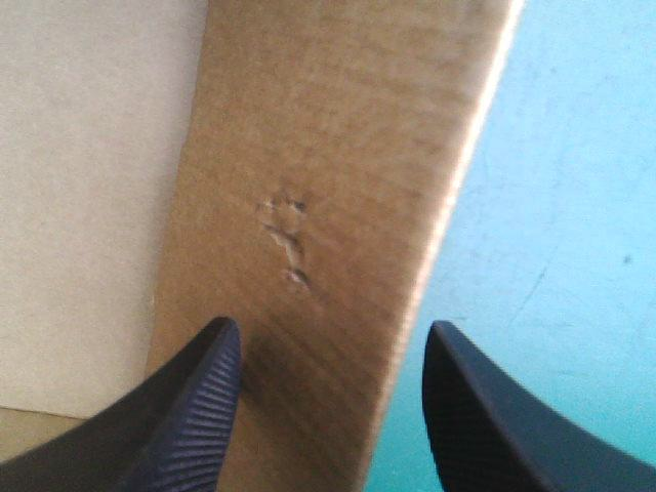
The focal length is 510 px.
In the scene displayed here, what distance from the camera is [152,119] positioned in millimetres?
180

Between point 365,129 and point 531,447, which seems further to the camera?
point 365,129

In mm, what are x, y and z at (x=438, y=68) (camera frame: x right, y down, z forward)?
(18, -25, 83)

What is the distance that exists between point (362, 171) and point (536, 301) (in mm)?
148

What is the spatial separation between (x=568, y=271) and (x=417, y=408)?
8.5 centimetres

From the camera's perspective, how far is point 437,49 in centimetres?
8.4

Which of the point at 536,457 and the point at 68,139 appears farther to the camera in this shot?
the point at 68,139

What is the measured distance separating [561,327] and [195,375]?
0.18 m

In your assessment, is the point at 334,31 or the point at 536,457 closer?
the point at 536,457

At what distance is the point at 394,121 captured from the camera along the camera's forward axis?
90 millimetres

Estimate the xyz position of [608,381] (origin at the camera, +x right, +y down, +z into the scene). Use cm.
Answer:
(12.3, 7.0, 22.3)

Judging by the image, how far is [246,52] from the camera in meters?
0.14

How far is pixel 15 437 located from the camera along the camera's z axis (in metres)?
0.20

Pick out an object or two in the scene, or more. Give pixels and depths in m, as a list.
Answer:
- small dent (285, 236): 0.116 m

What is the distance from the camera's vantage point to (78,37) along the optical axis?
17.4 cm

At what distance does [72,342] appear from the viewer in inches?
7.57

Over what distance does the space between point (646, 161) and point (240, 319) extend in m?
0.18

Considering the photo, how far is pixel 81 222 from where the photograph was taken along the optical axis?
184mm
